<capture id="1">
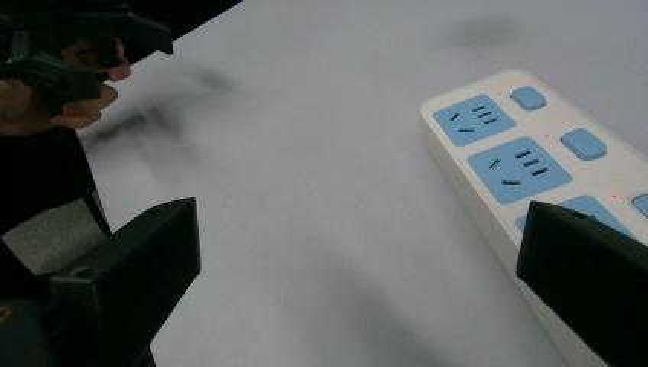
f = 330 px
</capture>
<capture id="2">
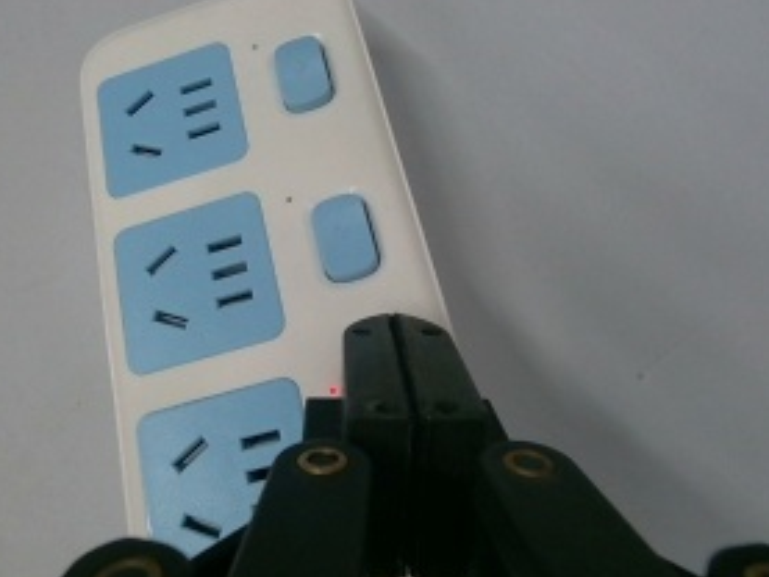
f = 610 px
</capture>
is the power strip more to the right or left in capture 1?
right
